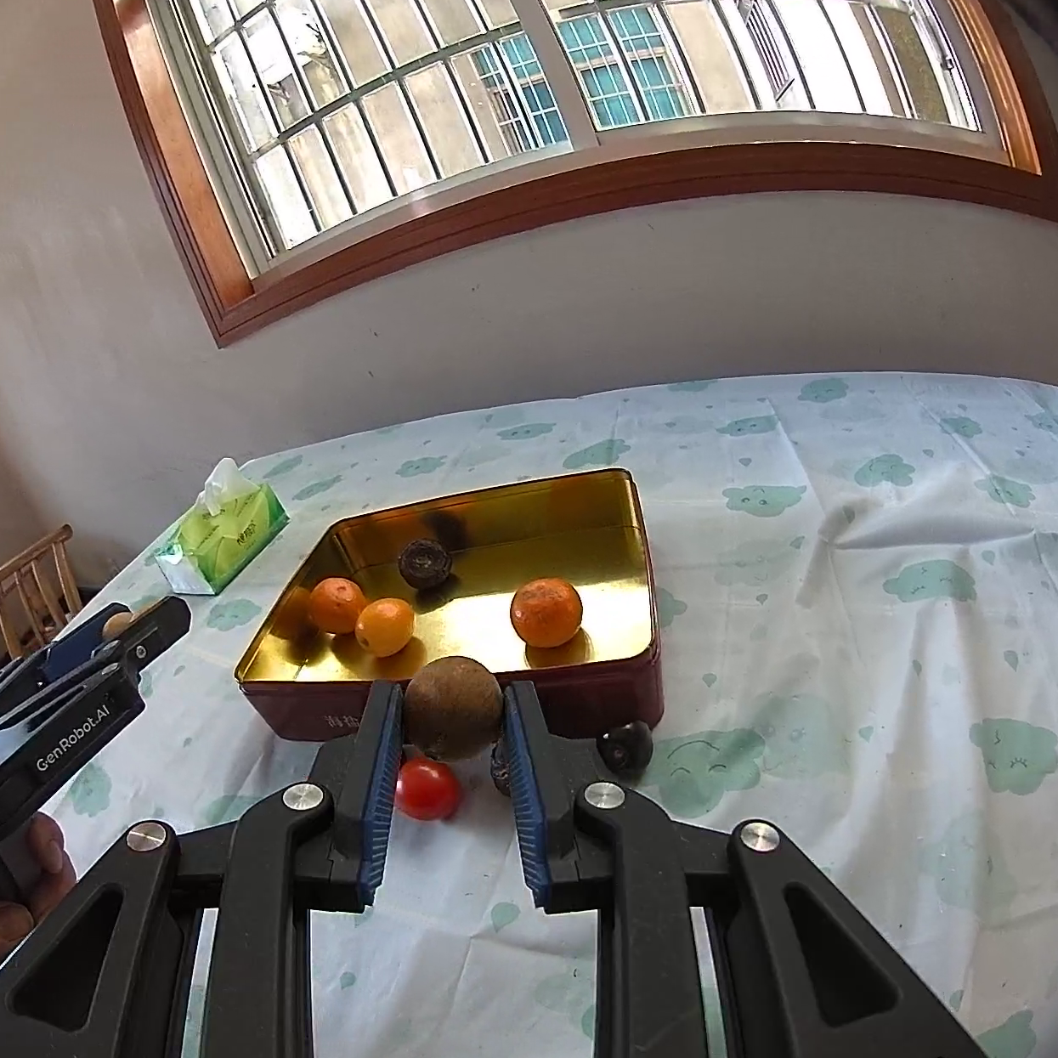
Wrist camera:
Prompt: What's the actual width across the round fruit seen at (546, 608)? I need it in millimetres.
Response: 40 mm

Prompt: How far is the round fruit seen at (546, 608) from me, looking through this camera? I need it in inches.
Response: 11.2 in

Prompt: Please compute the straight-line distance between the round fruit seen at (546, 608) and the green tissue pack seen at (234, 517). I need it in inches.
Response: 15.1 in

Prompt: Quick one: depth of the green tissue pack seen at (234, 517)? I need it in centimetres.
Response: 52.8 cm

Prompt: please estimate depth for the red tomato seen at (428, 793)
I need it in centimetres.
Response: 22.0 cm

